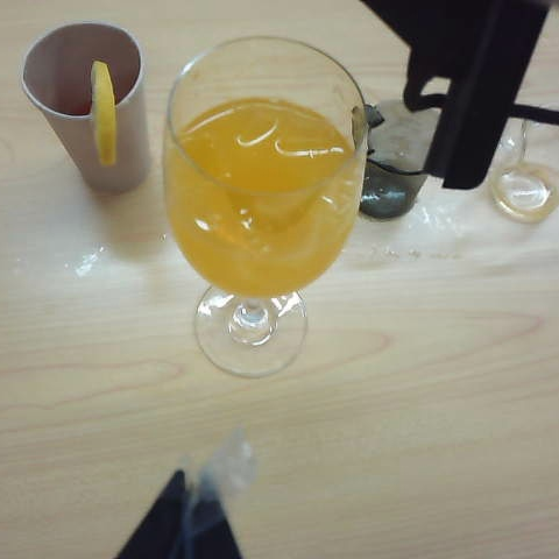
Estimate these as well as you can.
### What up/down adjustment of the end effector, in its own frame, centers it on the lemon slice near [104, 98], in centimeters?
up: 2.9 cm

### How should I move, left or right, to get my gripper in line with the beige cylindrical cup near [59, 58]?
left

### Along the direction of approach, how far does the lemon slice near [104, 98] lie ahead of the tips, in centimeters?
roughly 21.9 cm

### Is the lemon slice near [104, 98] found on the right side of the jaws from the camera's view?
no

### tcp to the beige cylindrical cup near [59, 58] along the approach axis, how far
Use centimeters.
roughly 29.8 cm

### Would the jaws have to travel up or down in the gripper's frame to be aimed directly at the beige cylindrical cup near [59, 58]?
up

